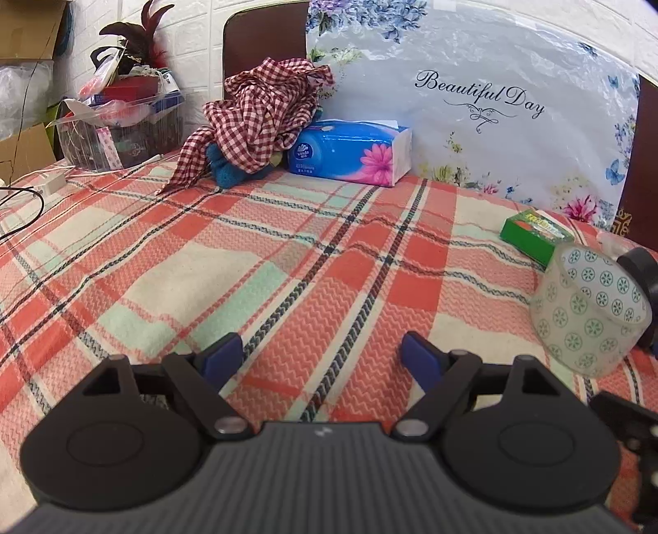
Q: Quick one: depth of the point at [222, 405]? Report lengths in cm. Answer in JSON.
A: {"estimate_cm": 6.8}
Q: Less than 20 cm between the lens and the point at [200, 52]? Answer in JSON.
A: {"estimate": false}
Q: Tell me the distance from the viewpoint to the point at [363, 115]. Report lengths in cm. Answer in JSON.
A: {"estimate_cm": 37.7}
